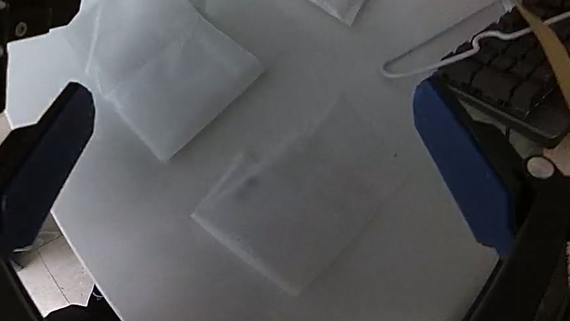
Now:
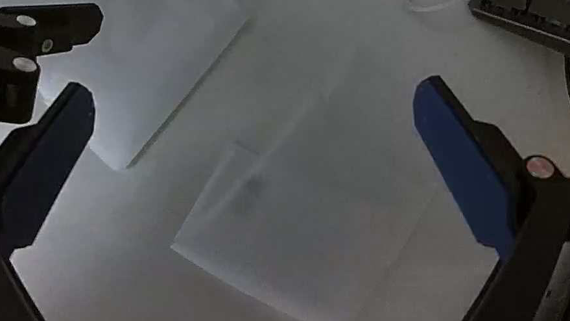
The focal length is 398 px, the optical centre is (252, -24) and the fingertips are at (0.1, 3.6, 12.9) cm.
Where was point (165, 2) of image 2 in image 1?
[206, 51]
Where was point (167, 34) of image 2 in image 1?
[205, 75]
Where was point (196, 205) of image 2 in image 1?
[212, 190]
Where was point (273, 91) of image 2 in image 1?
[275, 121]
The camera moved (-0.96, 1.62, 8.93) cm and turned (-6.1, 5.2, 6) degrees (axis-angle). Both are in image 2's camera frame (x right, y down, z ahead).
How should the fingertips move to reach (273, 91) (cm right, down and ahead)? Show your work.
In image 1: (275, 121)
Lens distortion: too large to triangulate
Depth by eye ≈ 19.1 cm
Right of the camera = (x - centre x) × depth / focal length = (273 - 252) × 19.1 / 398 = 1.0 cm
Down from the camera = (y - centre y) × depth / focal length = (91 - (-24)) × 19.1 / 398 = 5.5 cm
From the fingertips = (right, down, depth) - fingertips = (1.0, 5.5, 19.1) - (0.1, 3.6, 12.9) = (0.9, 1.9, 6.2) cm
If I closed now, would that point be between the fingertips? no
